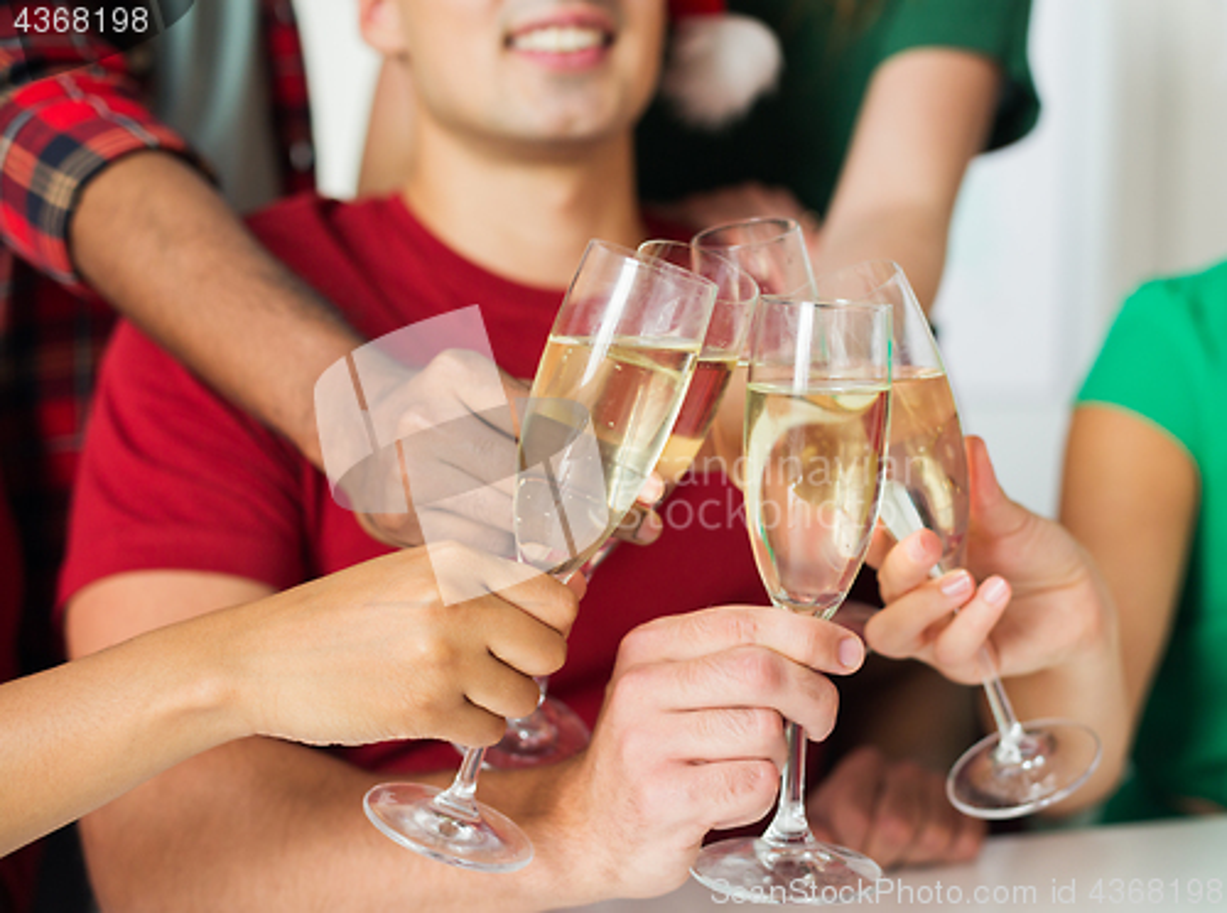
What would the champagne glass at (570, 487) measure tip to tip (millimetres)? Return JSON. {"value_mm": 237}
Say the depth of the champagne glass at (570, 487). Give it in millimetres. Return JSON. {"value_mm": 634}
